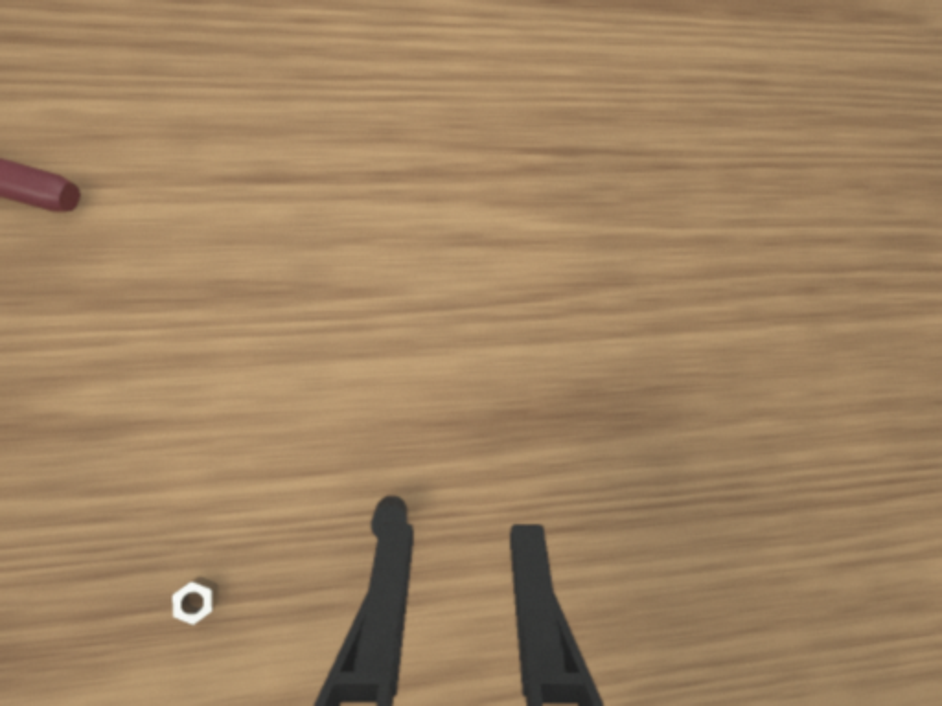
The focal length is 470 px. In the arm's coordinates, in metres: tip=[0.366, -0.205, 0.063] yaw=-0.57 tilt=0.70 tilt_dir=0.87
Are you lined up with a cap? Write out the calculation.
Cap: at (389, 513)
Going straight down, the gripper lands at: (435, 463)
Gap right in the image: about -0.022 m
Gap up in the image: about -0.019 m
Image right, in the arm's axes = (cos(yaw), sin(yaw)) = (cos(-0.57), sin(-0.57)) = (0.842, -0.540)
Image up, in the arm's axes = (-sin(yaw), cos(yaw)) = (0.540, 0.842)
Move = gap right * image right + gap up * image up = -0.022 * (0.842, -0.540) + (-0.019) * (0.540, 0.842) = (-0.029, -0.004) m
Goal = tip + move = (0.366, -0.205) + (-0.029, -0.004) = (0.337, -0.209) m
Distance to move = sqrt((-0.029)^2 + (-0.004)^2) = 0.029 m
Lined up (within 0.02 m)? 0.029 >= 0.02, so no
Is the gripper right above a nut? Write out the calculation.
Nut: at (186, 607)
Going straight down, the gripper lands at: (435, 463)
Gap right in the image: about -0.115 m
Gap up in the image: about -0.064 m
Image right, in the arm's axes = (cos(yaw), sin(yaw)) = (cos(-0.57), sin(-0.57)) = (0.842, -0.540)
Image up, in the arm's axes = (-sin(yaw), cos(yaw)) = (0.540, 0.842)
Move = gap right * image right + gap up * image up = -0.115 * (0.842, -0.540) + (-0.064) * (0.540, 0.842) = (-0.131, 0.008) m
Goal = tip + move = (0.366, -0.205) + (-0.131, 0.008) = (0.235, -0.197) m
Distance to move = sqrt((-0.131)^2 + 0.008^2) = 0.131 m
Lined up (within 0.02 m)? 0.131 >= 0.02, so no
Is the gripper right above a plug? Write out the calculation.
Plug: at (37, 188)
Going straight down, the gripper lands at: (435, 463)
Gap right in the image: about -0.189 m
Gap up in the image: about 0.130 m
Image right, in the arm's axes = (cos(yaw), sin(yaw)) = (cos(-0.57), sin(-0.57)) = (0.842, -0.540)
Image up, in the arm's axes = (-sin(yaw), cos(yaw)) = (0.540, 0.842)
Move = gap right * image right + gap up * image up = -0.189 * (0.842, -0.540) + 0.130 * (0.540, 0.842) = (-0.089, 0.212) m
Goal = tip + move = (0.366, -0.205) + (-0.089, 0.212) = (0.277, 0.007) m
Distance to move = sqrt((-0.089)^2 + 0.212^2) = 0.230 m
Lined up (within 0.02 m)? 0.230 >= 0.02, so no
